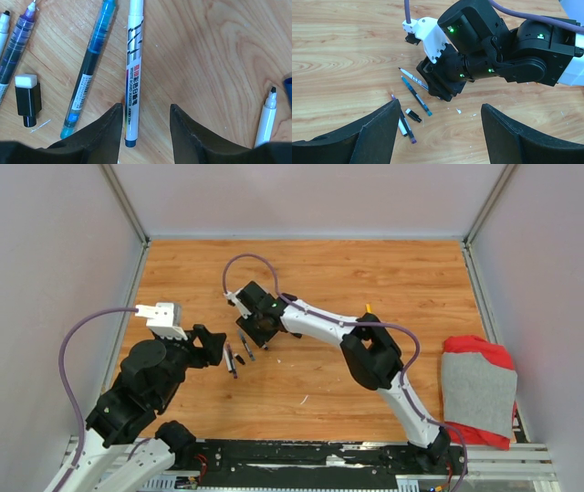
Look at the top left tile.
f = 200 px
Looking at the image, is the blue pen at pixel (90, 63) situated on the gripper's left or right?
left
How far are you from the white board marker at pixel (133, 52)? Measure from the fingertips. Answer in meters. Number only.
0.042
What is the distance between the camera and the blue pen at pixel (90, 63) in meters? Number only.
0.136
